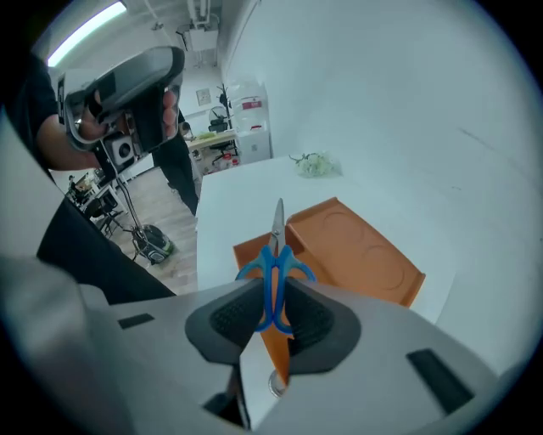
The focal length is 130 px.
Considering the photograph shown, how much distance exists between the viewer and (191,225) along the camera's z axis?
1.467 meters

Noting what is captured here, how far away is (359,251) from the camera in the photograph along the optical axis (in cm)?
18.5

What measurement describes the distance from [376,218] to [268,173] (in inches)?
17.79

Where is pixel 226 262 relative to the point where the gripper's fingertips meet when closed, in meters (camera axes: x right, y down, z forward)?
(-0.098, 0.050, 0.158)

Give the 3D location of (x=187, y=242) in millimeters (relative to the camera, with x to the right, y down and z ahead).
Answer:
(-963, 304, 1272)

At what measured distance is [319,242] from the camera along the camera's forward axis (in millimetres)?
208

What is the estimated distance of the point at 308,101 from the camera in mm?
518

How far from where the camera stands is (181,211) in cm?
169.9

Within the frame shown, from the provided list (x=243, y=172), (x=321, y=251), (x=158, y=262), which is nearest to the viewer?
(x=321, y=251)

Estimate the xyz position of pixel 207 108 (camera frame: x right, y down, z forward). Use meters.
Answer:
(-2.539, -4.117, 3.746)

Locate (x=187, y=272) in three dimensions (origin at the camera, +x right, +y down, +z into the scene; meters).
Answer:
(-0.812, 0.533, 1.015)

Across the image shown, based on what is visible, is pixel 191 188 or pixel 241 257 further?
pixel 191 188

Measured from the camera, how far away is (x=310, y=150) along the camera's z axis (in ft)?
2.190

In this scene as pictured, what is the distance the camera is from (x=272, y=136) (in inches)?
42.23

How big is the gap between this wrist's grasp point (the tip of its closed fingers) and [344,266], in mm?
136

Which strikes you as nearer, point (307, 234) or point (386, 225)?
point (307, 234)

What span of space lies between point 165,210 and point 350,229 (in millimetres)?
2462

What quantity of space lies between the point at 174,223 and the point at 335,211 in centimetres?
195.4

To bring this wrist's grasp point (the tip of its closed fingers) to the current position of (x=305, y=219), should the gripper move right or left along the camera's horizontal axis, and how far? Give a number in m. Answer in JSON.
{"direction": "right", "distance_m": 0.068}

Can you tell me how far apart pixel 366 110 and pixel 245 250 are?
55.2 centimetres

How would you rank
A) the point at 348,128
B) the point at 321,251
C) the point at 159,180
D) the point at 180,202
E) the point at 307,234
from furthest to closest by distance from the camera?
the point at 159,180
the point at 180,202
the point at 348,128
the point at 307,234
the point at 321,251

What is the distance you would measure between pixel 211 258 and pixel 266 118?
124.7 cm

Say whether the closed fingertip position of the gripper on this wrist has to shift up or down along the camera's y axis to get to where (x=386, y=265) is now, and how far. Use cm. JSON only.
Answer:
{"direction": "down", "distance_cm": 2.8}

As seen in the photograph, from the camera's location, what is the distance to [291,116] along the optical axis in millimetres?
704

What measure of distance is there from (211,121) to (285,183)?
13.969ft

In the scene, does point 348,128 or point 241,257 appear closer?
point 241,257

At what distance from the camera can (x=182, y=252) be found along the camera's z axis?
1.173 m
